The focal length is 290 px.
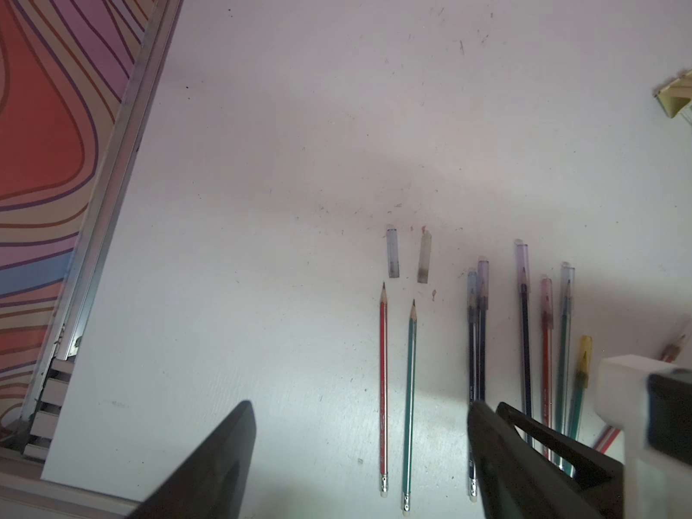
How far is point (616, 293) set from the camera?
291mm

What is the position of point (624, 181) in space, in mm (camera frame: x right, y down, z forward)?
(307, -80, 301)

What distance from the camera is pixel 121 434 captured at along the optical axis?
0.287 metres

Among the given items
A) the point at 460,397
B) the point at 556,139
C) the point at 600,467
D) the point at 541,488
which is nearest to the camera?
the point at 541,488

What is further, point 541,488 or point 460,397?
point 460,397

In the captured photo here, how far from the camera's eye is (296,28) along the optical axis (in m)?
0.319

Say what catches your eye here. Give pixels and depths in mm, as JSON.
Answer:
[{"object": "metal rail", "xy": [92, 251], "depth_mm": 324}]

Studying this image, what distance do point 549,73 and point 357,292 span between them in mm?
316

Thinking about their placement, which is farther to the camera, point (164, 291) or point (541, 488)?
point (164, 291)

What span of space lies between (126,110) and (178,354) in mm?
275

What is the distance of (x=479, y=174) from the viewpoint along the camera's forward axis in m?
0.303

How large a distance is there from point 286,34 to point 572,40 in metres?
0.325

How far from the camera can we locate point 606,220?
29.8 centimetres

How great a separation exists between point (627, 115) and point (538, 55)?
11.8 cm

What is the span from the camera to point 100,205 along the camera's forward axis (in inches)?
13.30

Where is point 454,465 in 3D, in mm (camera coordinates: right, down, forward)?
(107, 187, 280)

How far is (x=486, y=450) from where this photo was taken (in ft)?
0.265

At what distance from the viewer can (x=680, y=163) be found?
30.2 centimetres
